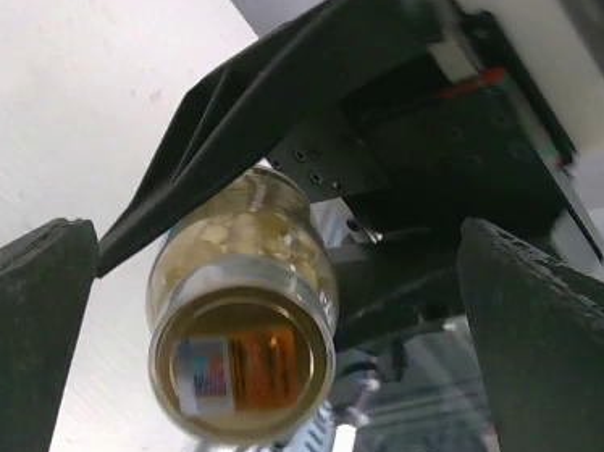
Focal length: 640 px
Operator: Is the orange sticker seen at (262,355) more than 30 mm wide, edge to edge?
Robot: no
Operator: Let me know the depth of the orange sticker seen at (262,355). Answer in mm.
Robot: 132
